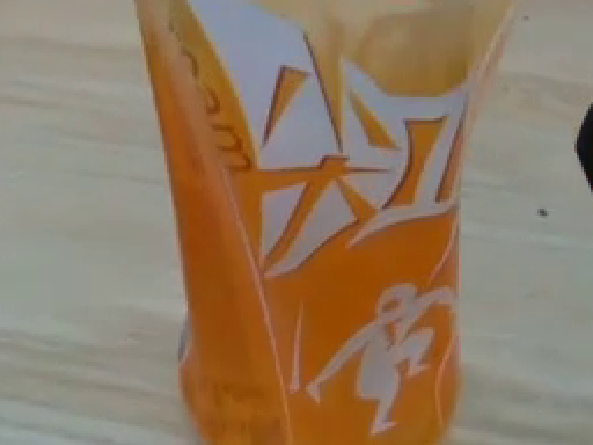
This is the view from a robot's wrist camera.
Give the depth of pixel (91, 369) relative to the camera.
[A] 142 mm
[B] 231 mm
B

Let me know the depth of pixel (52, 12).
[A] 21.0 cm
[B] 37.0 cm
B

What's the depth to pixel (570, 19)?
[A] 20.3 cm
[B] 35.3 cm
B

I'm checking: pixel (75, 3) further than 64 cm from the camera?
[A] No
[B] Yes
A

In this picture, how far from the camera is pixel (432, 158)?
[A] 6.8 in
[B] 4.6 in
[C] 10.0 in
B

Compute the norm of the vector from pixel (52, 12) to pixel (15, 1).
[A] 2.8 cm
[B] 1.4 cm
A

